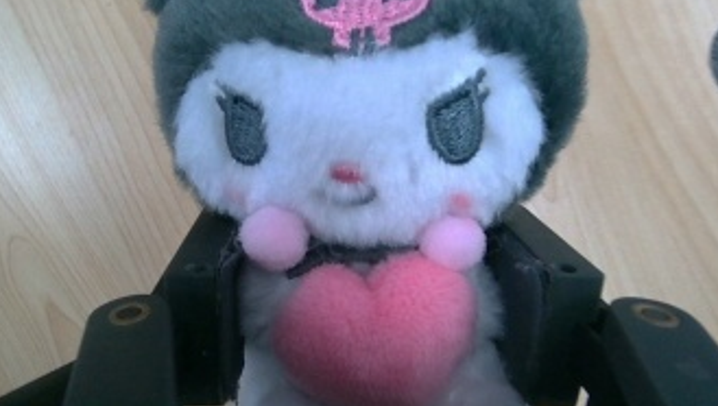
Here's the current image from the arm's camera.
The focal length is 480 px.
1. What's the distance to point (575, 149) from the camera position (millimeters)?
About 272 millimeters.
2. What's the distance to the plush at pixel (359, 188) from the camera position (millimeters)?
About 73 millimeters.
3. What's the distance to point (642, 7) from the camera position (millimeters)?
About 271 millimeters.
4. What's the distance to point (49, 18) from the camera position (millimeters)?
About 245 millimeters.
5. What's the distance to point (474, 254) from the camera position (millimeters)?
About 79 millimeters.
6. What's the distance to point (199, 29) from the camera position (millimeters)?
About 68 millimeters.
